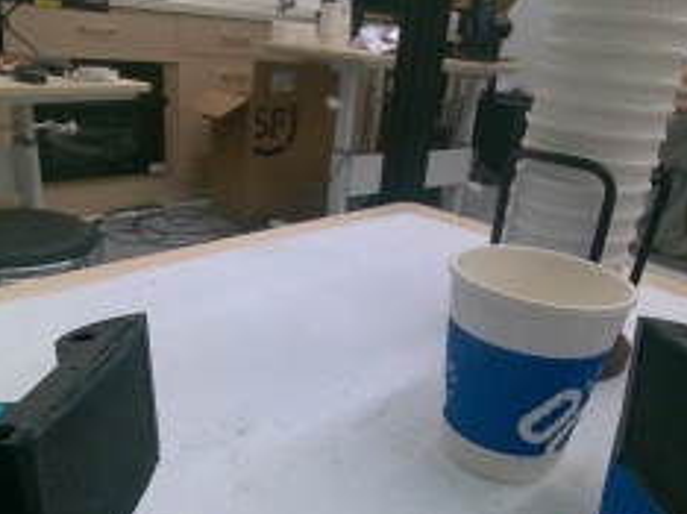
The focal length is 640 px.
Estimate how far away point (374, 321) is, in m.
0.44
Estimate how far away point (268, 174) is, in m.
2.65
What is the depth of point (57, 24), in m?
2.28
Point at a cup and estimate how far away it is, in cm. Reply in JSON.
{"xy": [541, 303], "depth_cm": 24.3}
